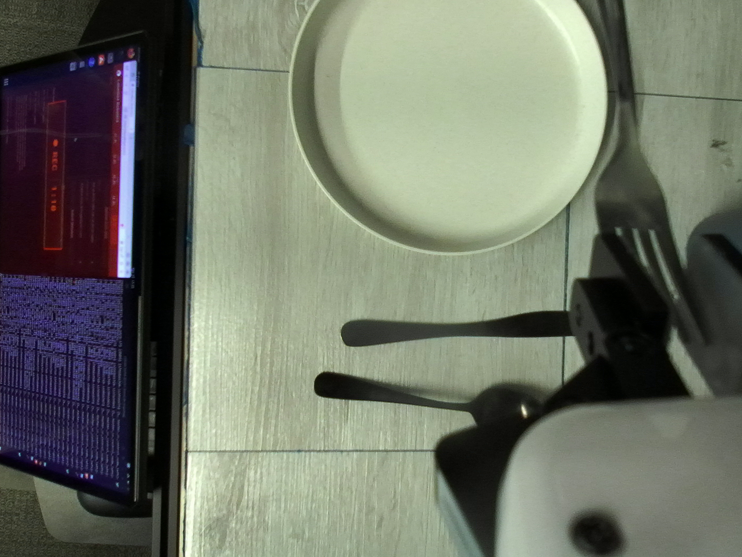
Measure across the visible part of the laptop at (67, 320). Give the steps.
Physical size ~ 35.9 cm
Edge pixels: (67, 485), (68, 51)
Size in pixels = sqrt((68 - 67)**2 + (485 - 51)**2) = 434 px
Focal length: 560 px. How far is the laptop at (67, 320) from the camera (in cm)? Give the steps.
Distance from the camera = focal length * physical size / size in pixels = 560 * 35.9 / 434 = 46.3 cm
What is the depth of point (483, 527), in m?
0.091
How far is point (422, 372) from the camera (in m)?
0.460
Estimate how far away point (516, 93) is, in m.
0.462
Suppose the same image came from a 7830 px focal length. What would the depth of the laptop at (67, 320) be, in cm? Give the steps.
Distance from the camera = focal length * physical size / size in pixels = 7830 * 35.9 / 434 = 647.7 cm
